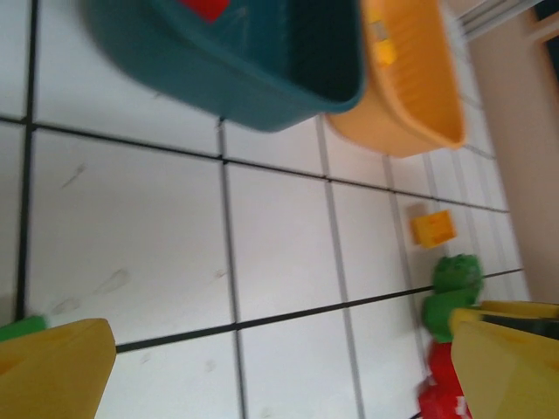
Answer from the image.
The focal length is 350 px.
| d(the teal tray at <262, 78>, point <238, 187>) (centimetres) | 7.6 |
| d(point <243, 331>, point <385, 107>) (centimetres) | 18.5 |
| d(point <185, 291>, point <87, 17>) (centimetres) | 15.1 |
